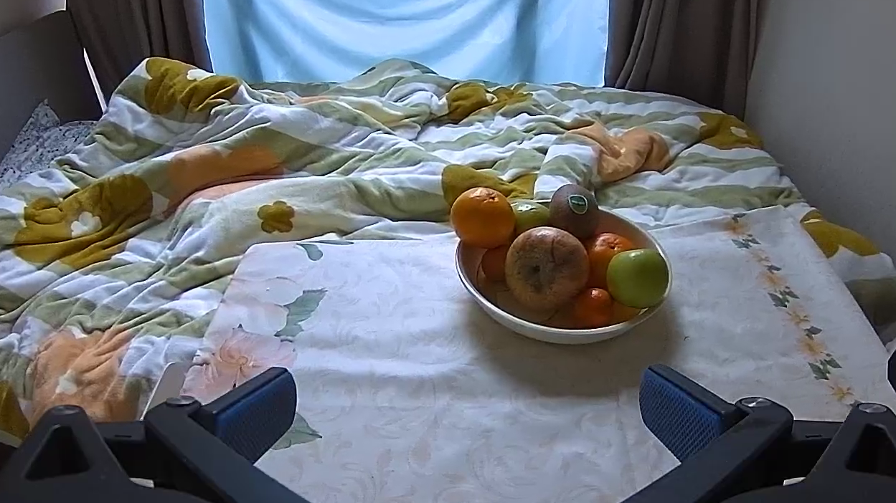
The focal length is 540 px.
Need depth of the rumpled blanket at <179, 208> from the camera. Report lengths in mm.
about 921 millimeters
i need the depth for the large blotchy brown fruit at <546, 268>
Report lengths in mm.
about 426 millimeters
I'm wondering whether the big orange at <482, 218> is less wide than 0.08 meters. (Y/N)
Y
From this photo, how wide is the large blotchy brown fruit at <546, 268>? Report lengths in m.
about 0.074 meters
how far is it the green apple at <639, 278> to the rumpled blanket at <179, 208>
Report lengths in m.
about 0.862 meters
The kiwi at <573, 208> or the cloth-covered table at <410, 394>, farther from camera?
the kiwi
